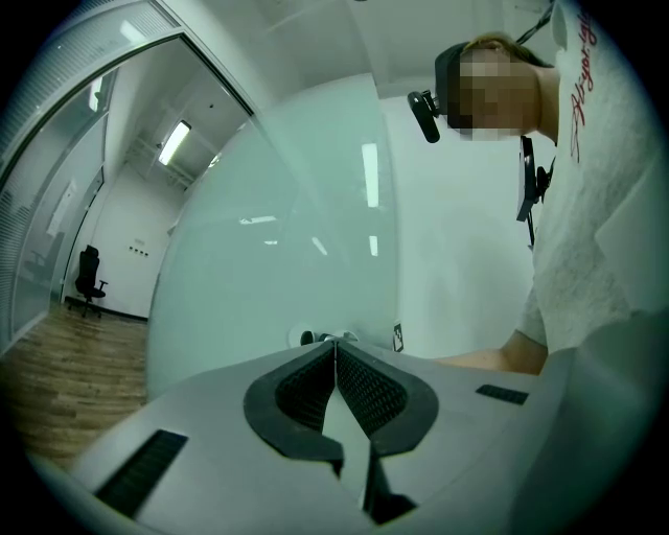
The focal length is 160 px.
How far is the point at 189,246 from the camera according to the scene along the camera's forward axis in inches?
21.29

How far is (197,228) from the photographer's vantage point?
55.6 centimetres

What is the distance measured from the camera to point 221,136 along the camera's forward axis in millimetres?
642
